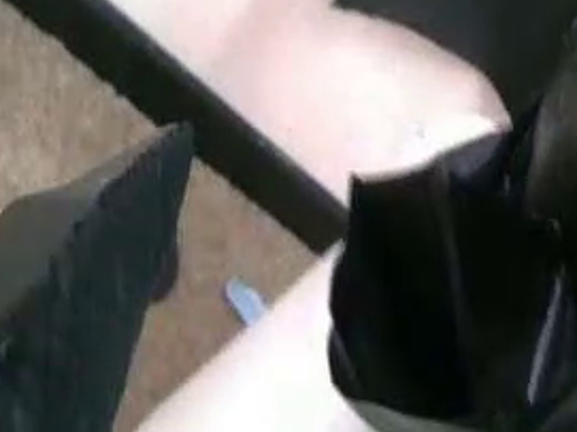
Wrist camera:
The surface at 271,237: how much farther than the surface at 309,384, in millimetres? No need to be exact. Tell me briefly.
Looks like 313 millimeters.

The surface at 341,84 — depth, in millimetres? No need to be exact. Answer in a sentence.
The camera is 522 millimeters from the surface at 341,84.

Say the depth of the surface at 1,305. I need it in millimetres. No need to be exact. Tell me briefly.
Close to 87 millimeters.

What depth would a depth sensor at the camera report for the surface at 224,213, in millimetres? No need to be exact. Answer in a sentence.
I'd estimate 586 millimeters.

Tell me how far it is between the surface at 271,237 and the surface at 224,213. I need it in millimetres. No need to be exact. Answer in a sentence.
My estimate is 48 millimeters.

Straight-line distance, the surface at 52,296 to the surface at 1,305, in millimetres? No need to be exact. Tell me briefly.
Estimated: 6 millimeters.

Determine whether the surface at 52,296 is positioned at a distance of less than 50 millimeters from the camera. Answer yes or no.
no

